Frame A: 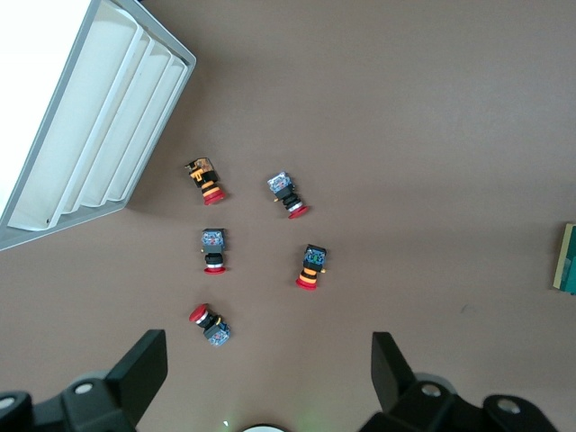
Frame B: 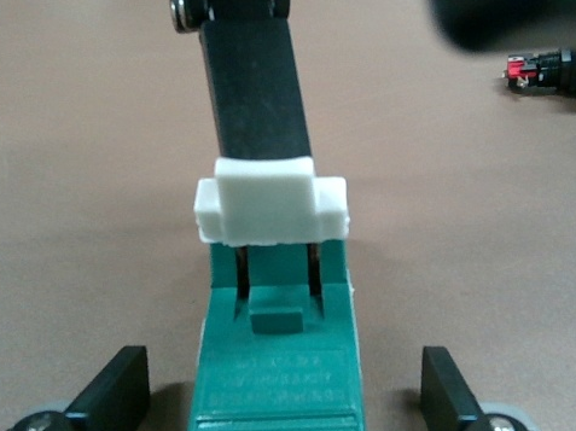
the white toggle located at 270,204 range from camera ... 12 cm
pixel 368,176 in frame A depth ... 61 cm
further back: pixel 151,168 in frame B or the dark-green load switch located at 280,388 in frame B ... pixel 151,168 in frame B
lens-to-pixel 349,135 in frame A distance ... 60 cm
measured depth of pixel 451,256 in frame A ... 64 cm
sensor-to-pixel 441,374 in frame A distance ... 68 cm
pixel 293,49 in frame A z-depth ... 57 cm
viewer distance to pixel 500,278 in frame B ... 18 cm
